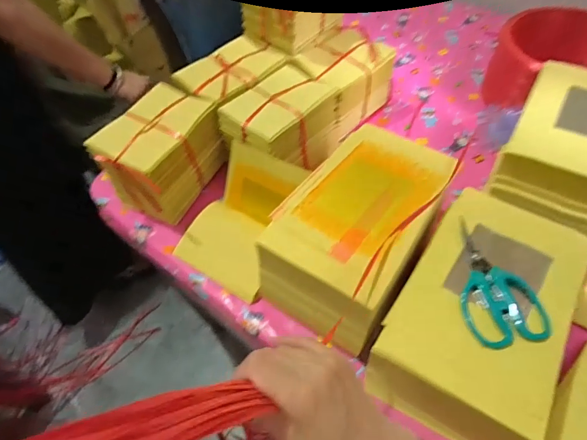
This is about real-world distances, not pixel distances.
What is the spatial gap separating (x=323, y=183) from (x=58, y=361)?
1243 mm

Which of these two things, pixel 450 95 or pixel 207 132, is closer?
pixel 207 132

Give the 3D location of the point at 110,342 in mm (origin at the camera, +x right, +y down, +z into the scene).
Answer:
(-598, 403, 1249)

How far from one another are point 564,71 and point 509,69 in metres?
0.188

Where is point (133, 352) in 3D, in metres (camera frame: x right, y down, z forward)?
(-0.522, 0.435, 1.245)

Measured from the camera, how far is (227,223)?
2.019ft

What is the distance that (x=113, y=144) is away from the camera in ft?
1.831

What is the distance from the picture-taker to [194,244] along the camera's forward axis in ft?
1.937

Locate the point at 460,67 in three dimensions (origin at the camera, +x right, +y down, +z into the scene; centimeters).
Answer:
(36.9, -33.7, 80.0)

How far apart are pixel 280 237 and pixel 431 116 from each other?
0.466 meters

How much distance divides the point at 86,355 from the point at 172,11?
114.1 centimetres

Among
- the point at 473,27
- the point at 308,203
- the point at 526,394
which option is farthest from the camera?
the point at 473,27

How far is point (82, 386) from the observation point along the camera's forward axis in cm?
119.1

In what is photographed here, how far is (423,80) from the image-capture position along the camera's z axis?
2.608 ft

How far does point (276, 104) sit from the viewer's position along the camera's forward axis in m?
0.584

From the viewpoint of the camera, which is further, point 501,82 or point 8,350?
point 8,350

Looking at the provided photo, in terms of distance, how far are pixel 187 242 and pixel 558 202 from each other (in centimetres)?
51.3

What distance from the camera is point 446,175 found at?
46.5cm

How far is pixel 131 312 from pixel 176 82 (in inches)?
37.52

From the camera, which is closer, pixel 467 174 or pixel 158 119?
pixel 158 119

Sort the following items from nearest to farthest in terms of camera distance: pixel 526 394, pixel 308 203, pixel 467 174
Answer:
1. pixel 526 394
2. pixel 308 203
3. pixel 467 174

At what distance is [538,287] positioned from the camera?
1.282ft

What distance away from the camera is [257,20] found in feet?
2.111
